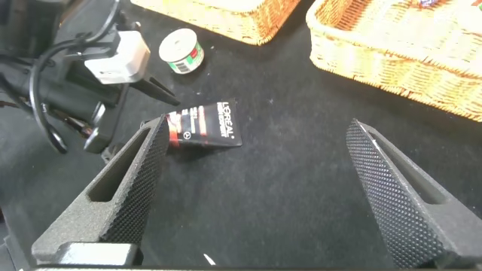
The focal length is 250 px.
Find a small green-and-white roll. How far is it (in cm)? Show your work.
Location: (182, 51)
Endpoints: (168, 65), (197, 37)
Size in the image = √((197 − 168)² + (65 − 37)²) = 40 px
Physical size ≈ 6.3 cm
Depth = focal length × physical size / size in the image = 250 × 6.3 / 40 = 39.4 cm
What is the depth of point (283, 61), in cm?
35.3
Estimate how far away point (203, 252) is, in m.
0.285
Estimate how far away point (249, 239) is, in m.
0.274
